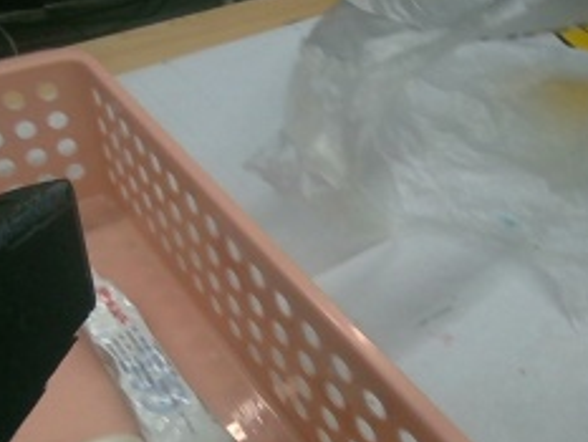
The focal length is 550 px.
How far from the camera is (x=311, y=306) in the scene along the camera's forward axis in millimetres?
167

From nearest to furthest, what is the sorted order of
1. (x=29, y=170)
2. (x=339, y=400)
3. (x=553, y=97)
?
(x=339, y=400), (x=29, y=170), (x=553, y=97)

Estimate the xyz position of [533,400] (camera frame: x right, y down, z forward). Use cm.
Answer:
(10.5, 7.9, 23.1)

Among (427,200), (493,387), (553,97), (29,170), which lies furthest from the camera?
(553,97)

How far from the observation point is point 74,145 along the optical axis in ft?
0.952

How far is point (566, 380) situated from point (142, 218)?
21.6 cm

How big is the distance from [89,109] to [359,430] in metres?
0.202

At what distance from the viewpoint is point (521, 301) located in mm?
269

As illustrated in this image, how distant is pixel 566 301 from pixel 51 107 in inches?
10.70

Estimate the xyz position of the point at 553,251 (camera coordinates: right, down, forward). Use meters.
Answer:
(0.144, 0.017, 0.292)

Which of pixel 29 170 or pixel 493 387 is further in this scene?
pixel 29 170

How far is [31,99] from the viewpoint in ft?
0.868

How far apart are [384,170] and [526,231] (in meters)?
0.090

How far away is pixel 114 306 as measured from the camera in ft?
0.786

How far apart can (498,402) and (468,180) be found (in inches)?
5.75

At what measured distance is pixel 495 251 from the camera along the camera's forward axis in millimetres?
292

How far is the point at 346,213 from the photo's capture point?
311 mm

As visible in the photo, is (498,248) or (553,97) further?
(553,97)

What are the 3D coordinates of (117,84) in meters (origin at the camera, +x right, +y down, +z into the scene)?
(-0.077, -0.060, 0.249)

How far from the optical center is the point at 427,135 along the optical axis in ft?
1.185

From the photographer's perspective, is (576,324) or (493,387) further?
(576,324)

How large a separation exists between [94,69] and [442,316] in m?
0.200

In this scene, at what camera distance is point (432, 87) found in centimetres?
40.1
